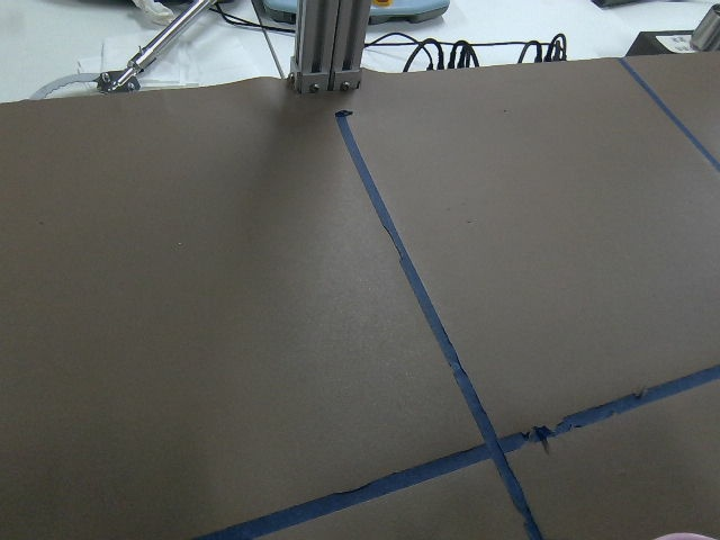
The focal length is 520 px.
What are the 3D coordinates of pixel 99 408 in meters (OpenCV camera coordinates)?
(-0.163, 0.085, 0.327)

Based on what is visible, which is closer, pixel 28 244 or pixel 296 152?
pixel 28 244

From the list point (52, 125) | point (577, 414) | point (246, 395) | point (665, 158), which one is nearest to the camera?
point (246, 395)

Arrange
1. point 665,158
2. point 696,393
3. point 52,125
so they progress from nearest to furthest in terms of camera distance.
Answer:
point 696,393, point 52,125, point 665,158

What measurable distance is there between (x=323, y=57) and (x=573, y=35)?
59.2cm

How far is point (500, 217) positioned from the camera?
0.476m

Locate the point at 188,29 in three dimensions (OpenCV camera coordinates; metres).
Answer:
(-0.238, -0.336, 0.722)

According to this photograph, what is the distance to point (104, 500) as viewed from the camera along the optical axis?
299 millimetres

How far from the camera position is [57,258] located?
1.257 feet

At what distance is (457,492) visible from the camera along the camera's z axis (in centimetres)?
33.2

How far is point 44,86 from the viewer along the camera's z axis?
0.618m

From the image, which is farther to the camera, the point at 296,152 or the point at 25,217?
the point at 296,152

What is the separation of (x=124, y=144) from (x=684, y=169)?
0.563 m

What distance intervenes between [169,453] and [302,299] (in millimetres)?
139

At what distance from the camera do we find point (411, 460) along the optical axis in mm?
339

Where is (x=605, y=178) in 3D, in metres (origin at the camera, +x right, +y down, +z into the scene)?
(0.249, -0.096, 0.532)

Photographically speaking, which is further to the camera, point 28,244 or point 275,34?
point 275,34

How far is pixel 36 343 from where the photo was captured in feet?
1.131

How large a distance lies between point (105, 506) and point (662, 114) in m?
0.673

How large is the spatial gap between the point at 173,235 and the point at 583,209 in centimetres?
37.1

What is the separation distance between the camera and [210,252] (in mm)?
406

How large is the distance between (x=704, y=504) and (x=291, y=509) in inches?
10.92

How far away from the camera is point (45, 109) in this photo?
465 mm
